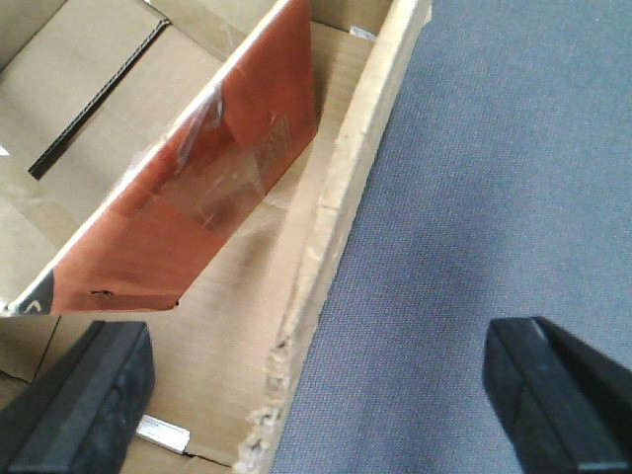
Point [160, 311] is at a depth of 11.5 inches.
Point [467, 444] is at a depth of 11.6 inches.
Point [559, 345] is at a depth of 3.6 inches.
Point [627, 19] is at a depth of 13.2 inches.
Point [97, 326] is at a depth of 4.1 inches.
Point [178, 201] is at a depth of 8.3 inches.
